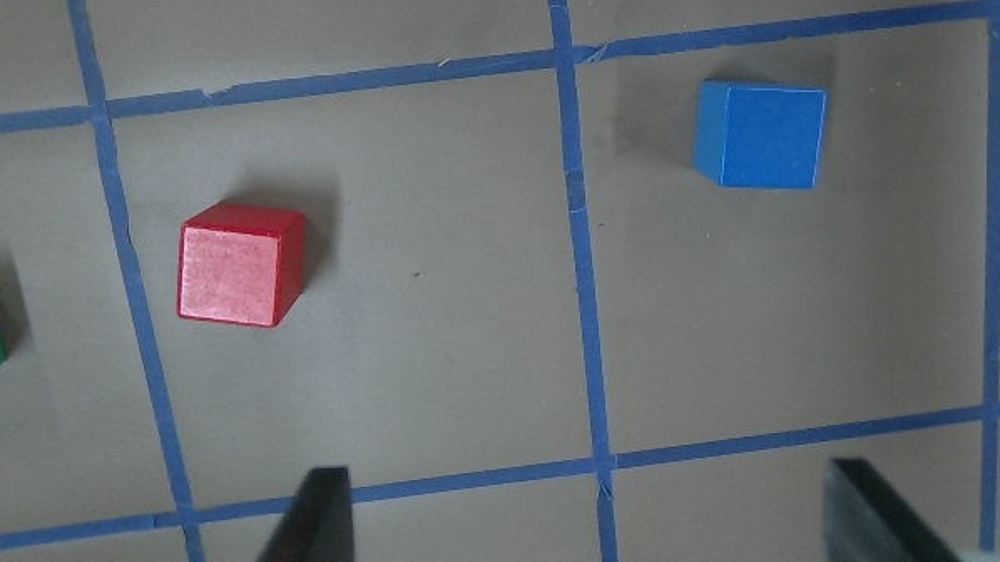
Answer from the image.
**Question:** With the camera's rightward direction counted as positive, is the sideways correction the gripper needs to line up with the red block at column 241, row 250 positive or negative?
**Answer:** negative

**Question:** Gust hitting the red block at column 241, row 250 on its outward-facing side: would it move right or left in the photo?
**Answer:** right

